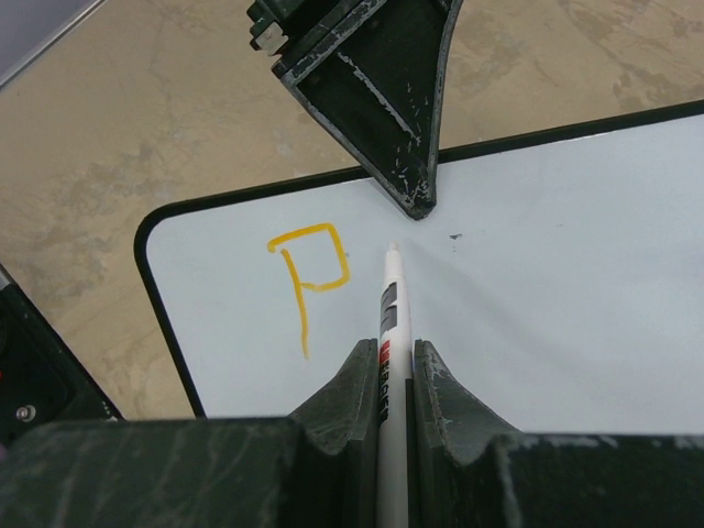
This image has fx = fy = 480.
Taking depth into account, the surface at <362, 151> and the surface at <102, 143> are 399 mm apart.
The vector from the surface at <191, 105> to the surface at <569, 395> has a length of 434 mm.
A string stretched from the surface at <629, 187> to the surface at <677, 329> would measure 74 mm.
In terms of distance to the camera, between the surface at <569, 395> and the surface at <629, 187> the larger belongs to the surface at <569, 395>.
